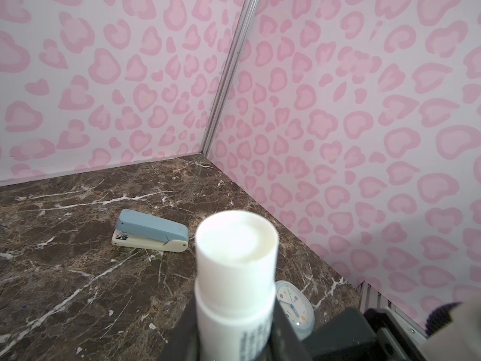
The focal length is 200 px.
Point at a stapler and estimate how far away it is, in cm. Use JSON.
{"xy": [142, 231], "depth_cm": 40.1}
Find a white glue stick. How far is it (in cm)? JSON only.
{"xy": [228, 337], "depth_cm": 5.7}
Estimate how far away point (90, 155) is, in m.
0.556
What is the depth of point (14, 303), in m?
0.288
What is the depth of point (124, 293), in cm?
35.0
